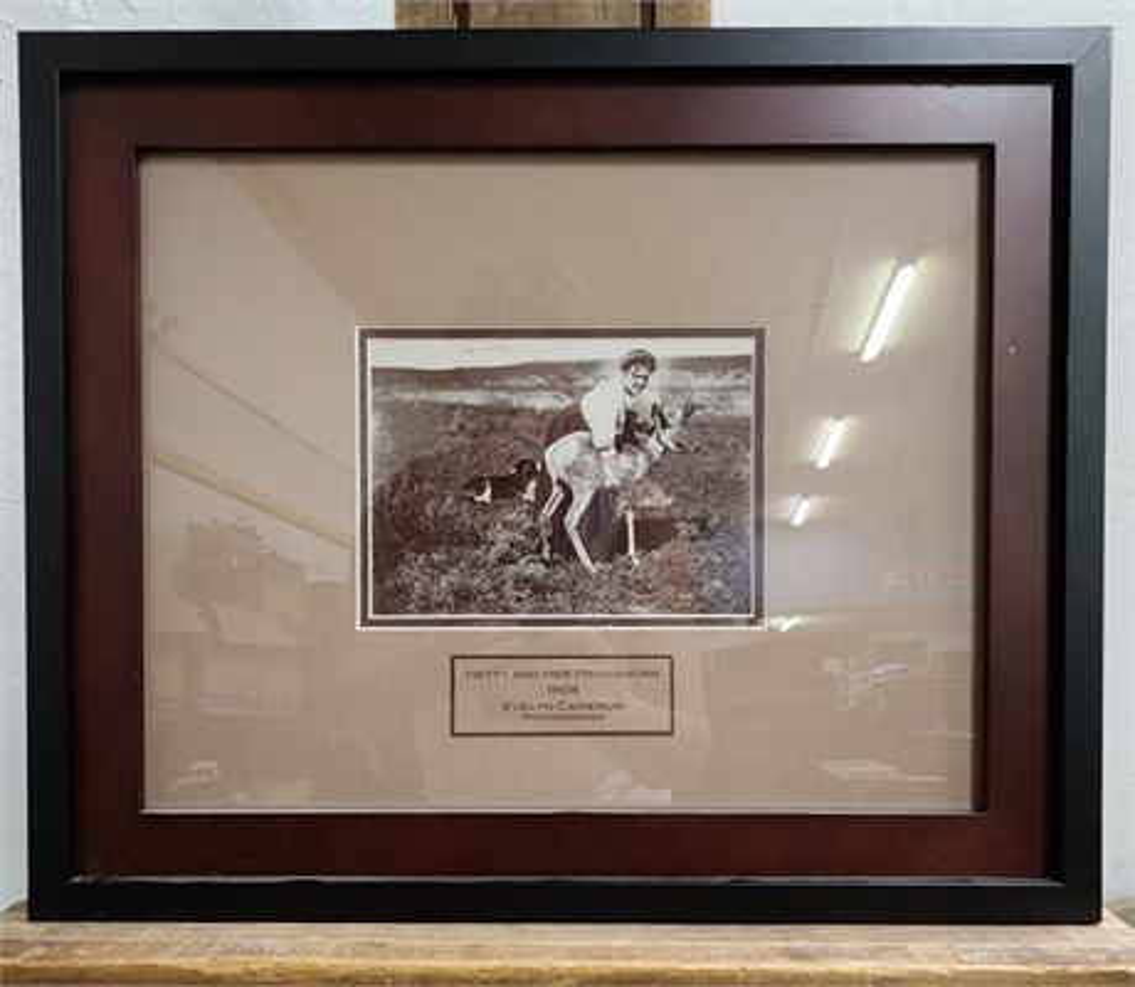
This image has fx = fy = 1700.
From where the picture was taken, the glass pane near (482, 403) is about 75.3 cm away.
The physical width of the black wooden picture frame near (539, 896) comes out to 47.2 cm.
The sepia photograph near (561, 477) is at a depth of 75.1 cm.
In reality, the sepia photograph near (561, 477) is 17.7 cm wide.
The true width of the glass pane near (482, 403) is 36.6 cm.
